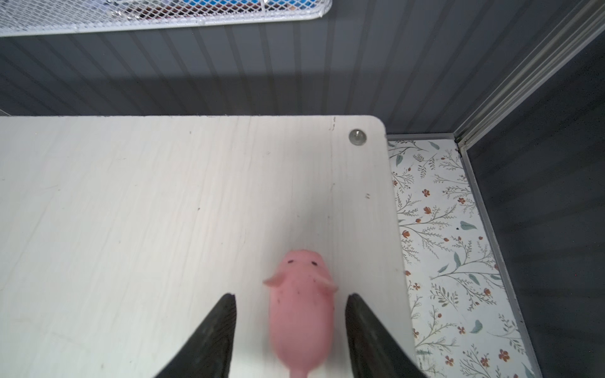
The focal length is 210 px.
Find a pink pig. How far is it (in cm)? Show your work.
Location: (303, 288)
Endpoints: (269, 317), (334, 310)
Apparent span = √((334 − 269)² + (317 − 310)²) = 65 px
Physical span ≈ 2.9 cm
Depth = focal length × physical span / apparent span = 210 × 2.9 / 65 = 9.4 cm
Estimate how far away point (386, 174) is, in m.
0.14
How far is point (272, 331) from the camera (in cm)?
9.2
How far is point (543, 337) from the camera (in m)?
0.39
